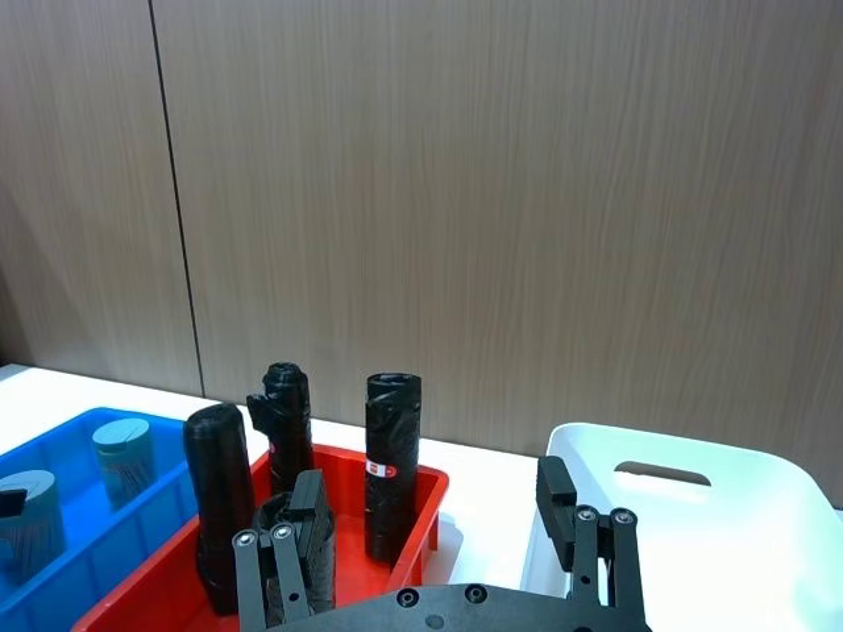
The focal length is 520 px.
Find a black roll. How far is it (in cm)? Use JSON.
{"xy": [393, 402], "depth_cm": 41.3}
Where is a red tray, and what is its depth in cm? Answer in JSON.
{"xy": [160, 598], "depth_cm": 36.1}
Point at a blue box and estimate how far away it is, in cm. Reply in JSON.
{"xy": [109, 543], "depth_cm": 39.1}
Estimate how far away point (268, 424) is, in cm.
44.5
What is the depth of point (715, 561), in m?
0.441
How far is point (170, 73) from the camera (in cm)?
60.4
